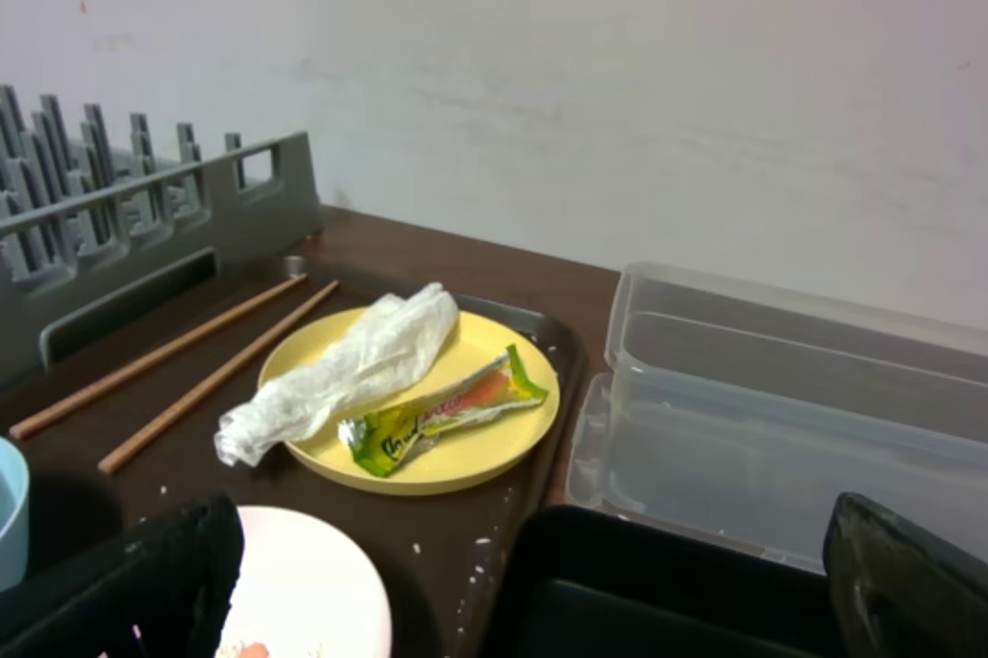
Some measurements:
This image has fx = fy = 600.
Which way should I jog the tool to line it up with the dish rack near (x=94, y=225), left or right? Confirmed: left.
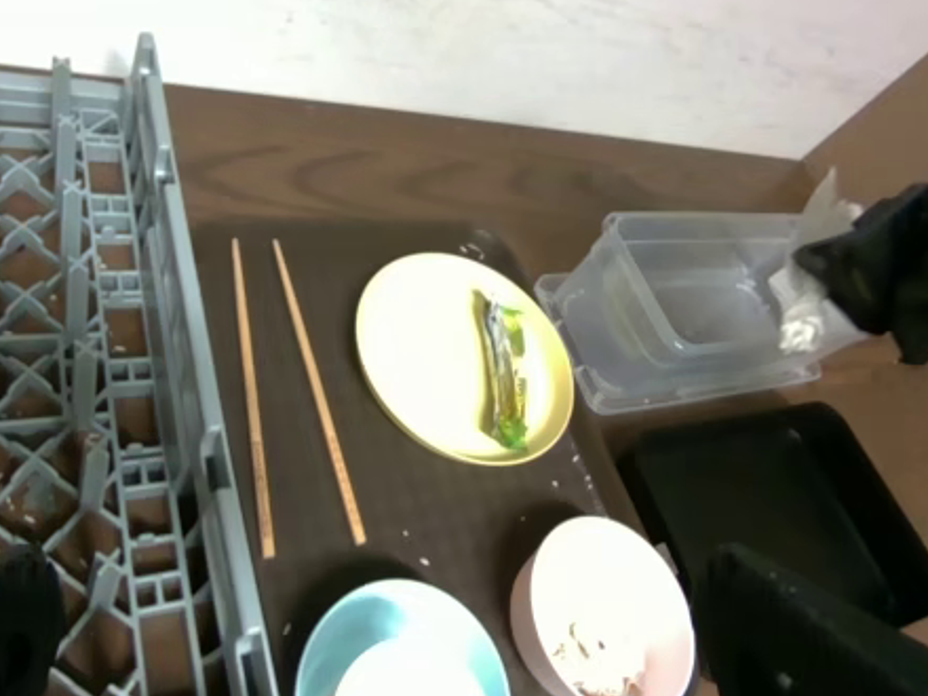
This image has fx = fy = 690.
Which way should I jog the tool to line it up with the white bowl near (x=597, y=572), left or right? Confirmed: right.
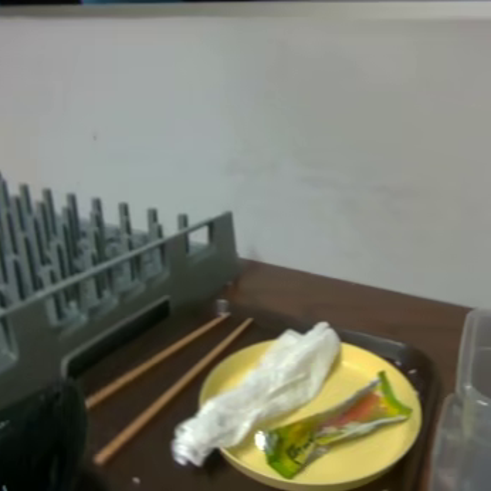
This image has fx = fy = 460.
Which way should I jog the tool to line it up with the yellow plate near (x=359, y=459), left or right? Confirmed: right.
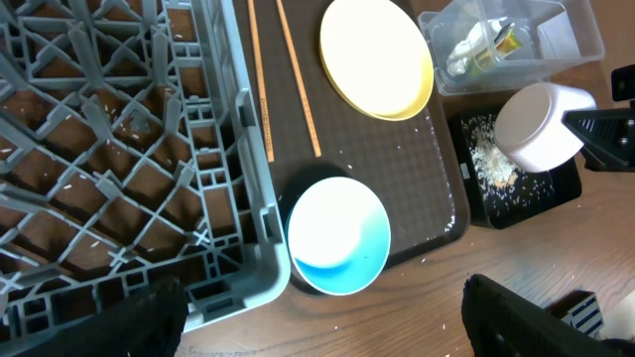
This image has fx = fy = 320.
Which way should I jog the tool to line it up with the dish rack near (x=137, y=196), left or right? Confirmed: left.
